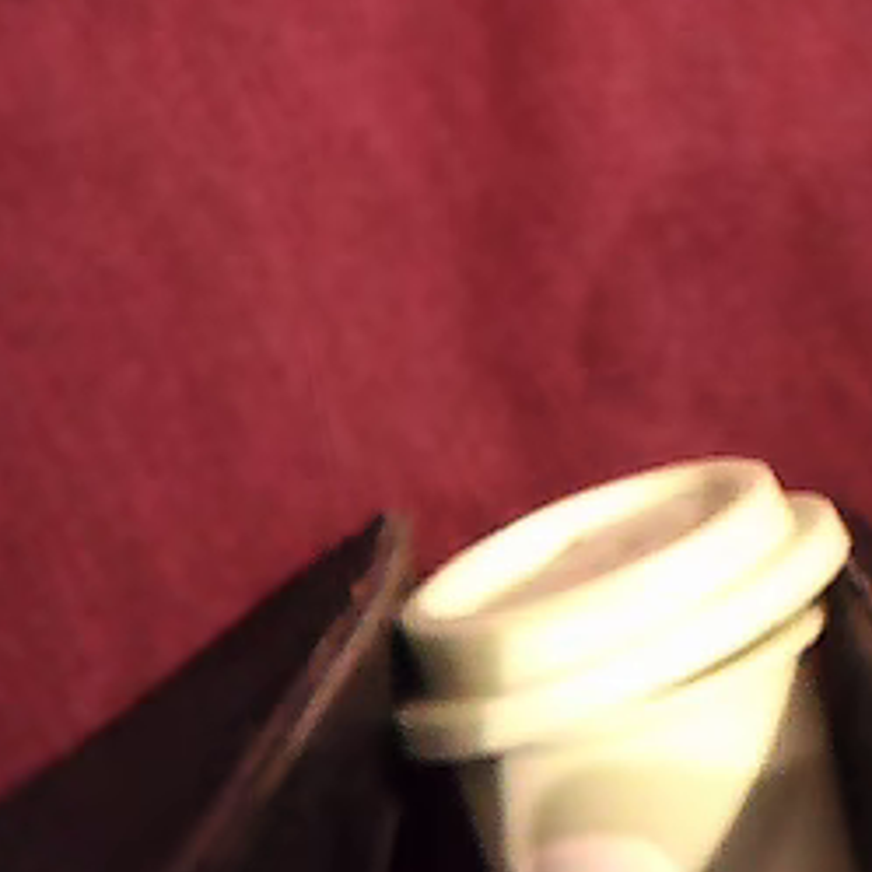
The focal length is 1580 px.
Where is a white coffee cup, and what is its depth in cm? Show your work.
Pixel: (621, 709)
Endpoints: (459, 784), (828, 746)
Apparent size = √((828 - 459)² + (784 - 746)²) = 371 px
Actual size ≈ 2.6 cm
Distance from the camera = focal length × actual size / apparent size = 1580 × 2.6 / 371 = 11.1 cm
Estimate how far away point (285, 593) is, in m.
0.114
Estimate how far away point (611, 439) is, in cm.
14.5
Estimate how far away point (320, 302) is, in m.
0.143
